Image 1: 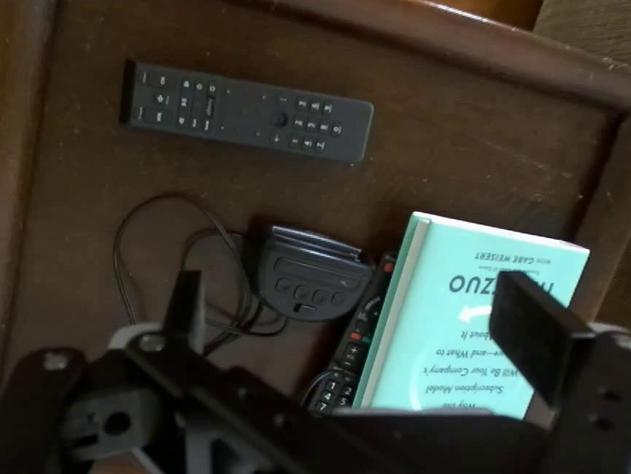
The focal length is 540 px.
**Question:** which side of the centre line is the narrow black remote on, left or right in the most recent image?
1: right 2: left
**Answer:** 2

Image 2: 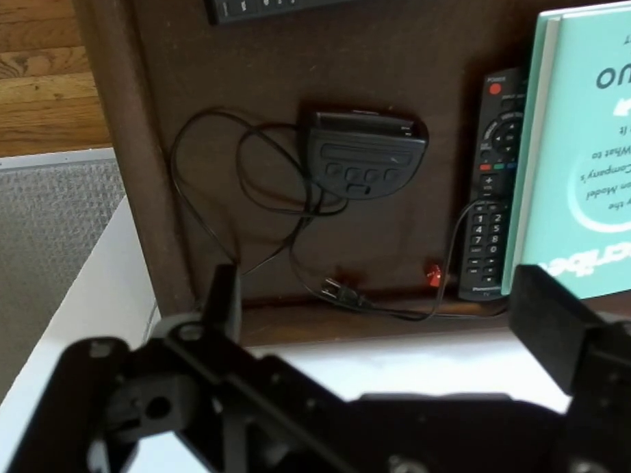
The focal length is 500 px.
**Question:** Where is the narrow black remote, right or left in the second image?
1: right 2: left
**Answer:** 1

